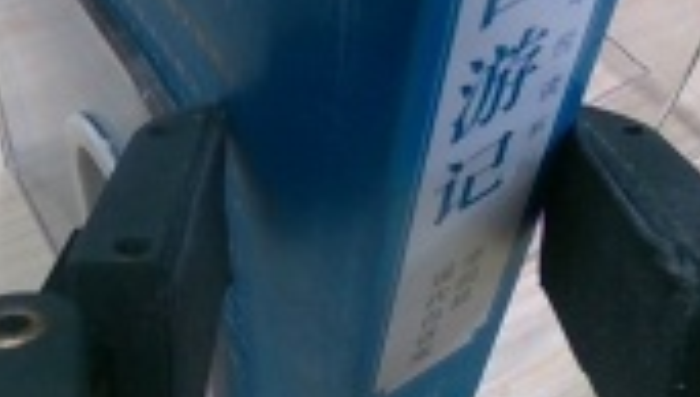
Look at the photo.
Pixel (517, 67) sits 7.9 cm from the camera.
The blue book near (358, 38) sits 7.4 cm from the camera.
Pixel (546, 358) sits 27.7 cm from the camera.
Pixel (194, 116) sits 9.7 cm from the camera.
